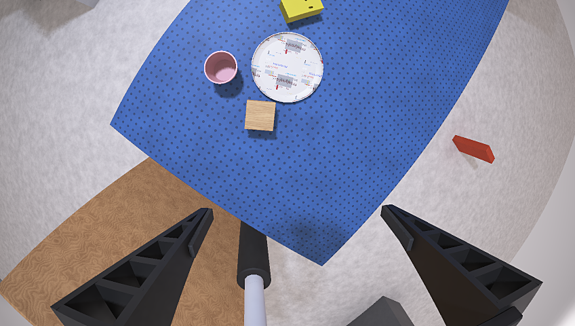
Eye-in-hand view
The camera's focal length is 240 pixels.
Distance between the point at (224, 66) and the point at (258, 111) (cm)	12
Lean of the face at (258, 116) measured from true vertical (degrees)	90
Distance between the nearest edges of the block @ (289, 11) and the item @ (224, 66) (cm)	12
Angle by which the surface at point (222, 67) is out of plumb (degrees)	90
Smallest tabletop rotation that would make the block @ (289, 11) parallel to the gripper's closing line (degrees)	22
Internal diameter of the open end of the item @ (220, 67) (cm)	5
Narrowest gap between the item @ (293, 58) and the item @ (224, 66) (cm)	3
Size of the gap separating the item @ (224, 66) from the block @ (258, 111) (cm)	5
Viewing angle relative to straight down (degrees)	18
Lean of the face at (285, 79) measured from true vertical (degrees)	90
